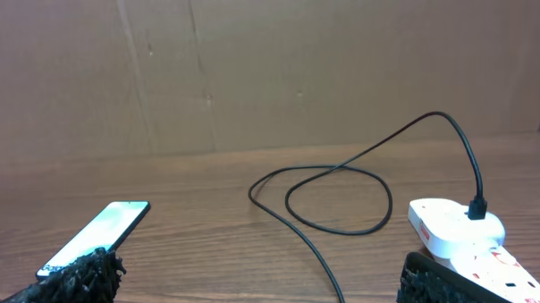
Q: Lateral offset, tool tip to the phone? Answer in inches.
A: 8.9 inches to the left, approximately.
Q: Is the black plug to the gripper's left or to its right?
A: Going by the photo, right.
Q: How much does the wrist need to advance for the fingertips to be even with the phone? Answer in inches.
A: About 10.1 inches, forward only.
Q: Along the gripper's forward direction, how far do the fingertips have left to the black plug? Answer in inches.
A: Around 6.4 inches forward.
